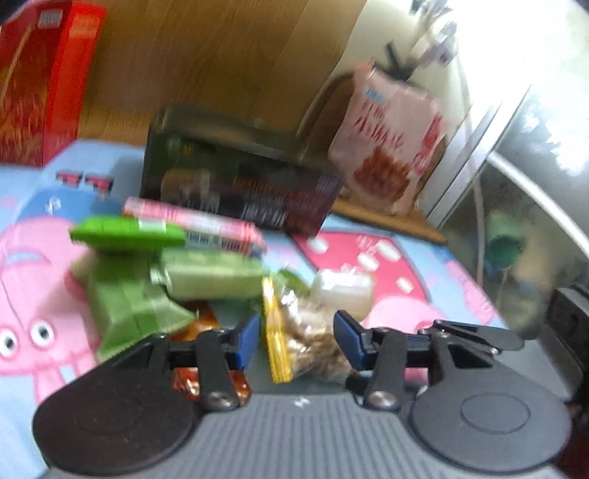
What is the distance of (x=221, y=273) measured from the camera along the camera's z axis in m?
0.167

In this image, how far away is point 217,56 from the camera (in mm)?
298

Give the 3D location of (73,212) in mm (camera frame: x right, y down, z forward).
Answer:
(-205, -36, 180)

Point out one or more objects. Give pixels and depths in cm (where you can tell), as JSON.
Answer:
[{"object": "big pink snack bag", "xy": [390, 140], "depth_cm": 40.8}, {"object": "cartoon mat", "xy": [387, 258], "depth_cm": 35.9}, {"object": "red carton", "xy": [41, 85]}, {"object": "dark tin box", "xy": [239, 184], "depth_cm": 24.2}]

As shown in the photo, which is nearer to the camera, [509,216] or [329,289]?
[329,289]

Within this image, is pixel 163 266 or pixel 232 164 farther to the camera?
pixel 232 164

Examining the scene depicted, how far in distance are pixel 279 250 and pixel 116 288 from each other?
6.50 inches

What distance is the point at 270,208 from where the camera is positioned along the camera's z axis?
10.73 inches

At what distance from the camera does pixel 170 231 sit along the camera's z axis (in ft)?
0.493

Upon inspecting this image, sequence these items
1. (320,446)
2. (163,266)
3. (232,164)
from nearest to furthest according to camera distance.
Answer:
(320,446), (163,266), (232,164)

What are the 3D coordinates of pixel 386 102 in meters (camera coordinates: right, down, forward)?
(0.138, -0.243, 0.383)

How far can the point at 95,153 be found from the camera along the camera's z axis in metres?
0.263

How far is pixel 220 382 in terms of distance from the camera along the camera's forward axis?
6.4cm

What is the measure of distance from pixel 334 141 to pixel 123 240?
1.206ft

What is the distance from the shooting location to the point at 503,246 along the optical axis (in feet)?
1.723

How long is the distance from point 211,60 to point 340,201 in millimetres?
298

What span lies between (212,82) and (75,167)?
0.733ft

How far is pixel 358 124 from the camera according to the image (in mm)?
394
